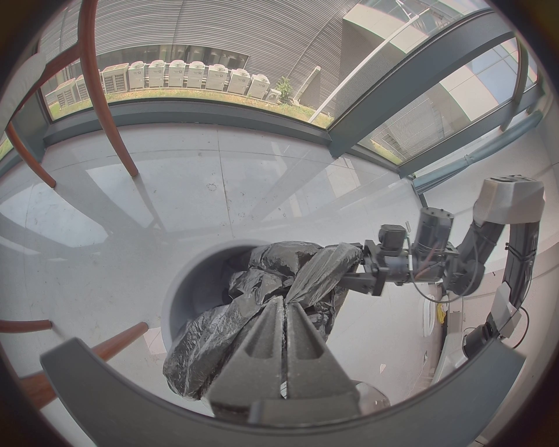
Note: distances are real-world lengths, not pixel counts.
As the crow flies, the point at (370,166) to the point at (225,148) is 121cm.
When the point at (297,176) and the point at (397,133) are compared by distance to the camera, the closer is the point at (297,176).
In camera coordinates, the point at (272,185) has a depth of 56cm.
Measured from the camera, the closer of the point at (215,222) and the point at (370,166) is the point at (215,222).
